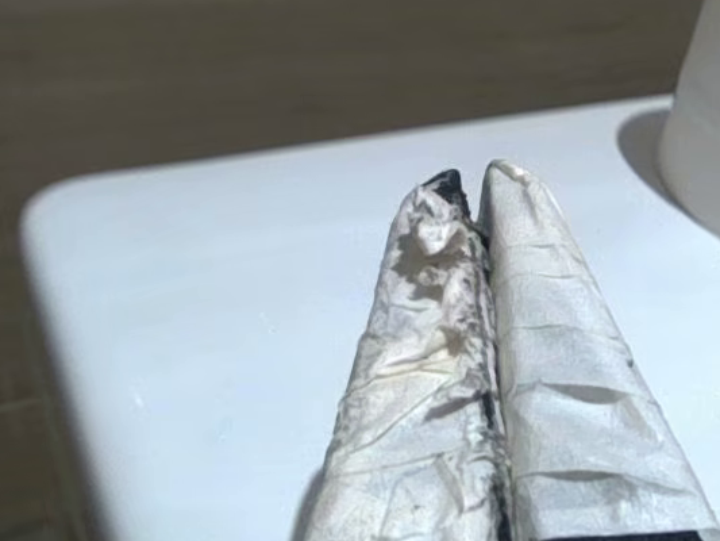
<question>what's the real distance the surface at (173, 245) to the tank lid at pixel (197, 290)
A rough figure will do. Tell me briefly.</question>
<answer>Just about 2 centimeters.</answer>
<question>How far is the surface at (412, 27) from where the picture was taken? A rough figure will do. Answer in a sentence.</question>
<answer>Its depth is about 36 centimeters.</answer>
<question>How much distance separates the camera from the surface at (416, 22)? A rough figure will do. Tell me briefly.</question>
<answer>About 36 centimeters from the camera.</answer>
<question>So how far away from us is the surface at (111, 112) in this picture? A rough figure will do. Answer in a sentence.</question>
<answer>The camera is 32 centimeters from the surface at (111, 112).</answer>
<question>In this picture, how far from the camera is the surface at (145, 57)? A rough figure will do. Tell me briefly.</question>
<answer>Roughly 31 centimeters.</answer>
